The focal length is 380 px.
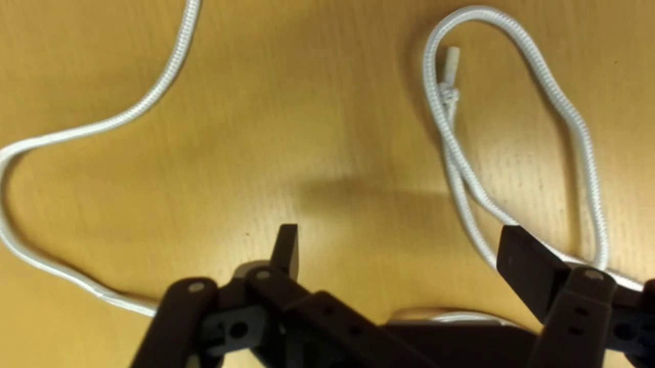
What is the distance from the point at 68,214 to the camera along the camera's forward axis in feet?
0.770

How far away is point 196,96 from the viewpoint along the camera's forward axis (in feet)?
0.706

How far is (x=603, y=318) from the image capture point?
88 mm

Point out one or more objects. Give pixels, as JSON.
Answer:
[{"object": "curved strand", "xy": [66, 135]}]

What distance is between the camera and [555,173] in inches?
8.05

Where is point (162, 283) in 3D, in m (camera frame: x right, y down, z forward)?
(-0.105, 0.062, 0.237)

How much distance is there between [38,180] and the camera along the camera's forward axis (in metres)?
0.233

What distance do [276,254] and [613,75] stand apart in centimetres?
19.5

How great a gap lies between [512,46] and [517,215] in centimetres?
9.1

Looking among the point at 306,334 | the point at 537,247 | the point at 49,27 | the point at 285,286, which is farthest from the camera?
the point at 49,27

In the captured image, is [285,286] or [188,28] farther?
[188,28]

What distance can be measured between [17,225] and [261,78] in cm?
18.4

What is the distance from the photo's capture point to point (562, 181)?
0.205 metres

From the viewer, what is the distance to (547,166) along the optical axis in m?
0.204

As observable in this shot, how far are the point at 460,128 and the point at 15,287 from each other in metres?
0.297

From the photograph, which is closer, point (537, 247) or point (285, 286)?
point (285, 286)

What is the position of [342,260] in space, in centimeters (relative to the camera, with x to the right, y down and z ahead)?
(0.8, 4.4, 22.3)

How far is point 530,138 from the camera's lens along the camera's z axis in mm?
203
